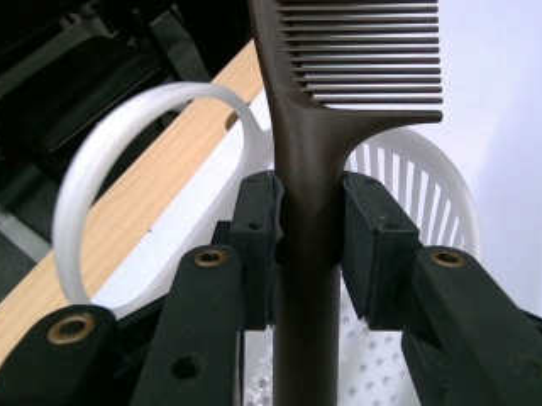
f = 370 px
Roughly how far is the spot at pixel [158, 53] from the spot at pixel [300, 193] in the actual scene?
1059 millimetres
Roughly how far is the dark brown comb near [309, 153] from the spot at pixel [22, 301] in the actual scene?
296 millimetres
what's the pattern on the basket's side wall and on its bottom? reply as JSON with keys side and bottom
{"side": "vertical slots", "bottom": "small round dots"}
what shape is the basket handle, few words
a rounded loop
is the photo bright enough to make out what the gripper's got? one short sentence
Yes, the lighting is bright enough to see the held object clearly.
How far is the spot at pixel [12, 22] from the spot at pixel [366, 288]?
929 millimetres
